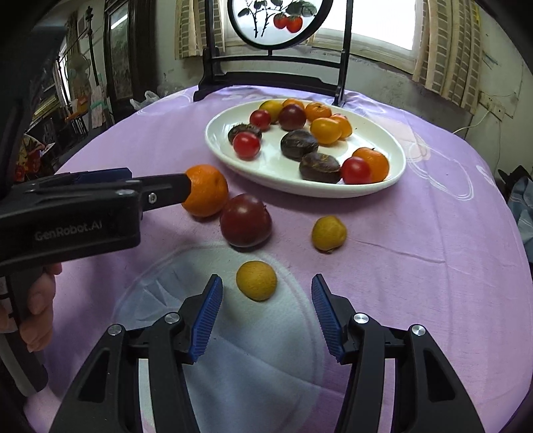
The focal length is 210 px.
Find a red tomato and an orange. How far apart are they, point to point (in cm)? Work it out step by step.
Red tomato: pixel (356, 172), depth ≈ 16.6 cm
Orange: pixel (208, 197), depth ≈ 15.6 cm
Difference across the image ≈ 12.8 cm
Depth difference = 16.6 - 15.6 = 1.0 cm
Straight-line distance = √(difference across the image² + depth difference²) = √(12.8² + 1.0²) = 12.8 cm
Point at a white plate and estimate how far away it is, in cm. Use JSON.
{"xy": [280, 169], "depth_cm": 21.3}
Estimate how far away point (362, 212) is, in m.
0.183
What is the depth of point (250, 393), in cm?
9.2
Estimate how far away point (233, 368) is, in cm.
10.3
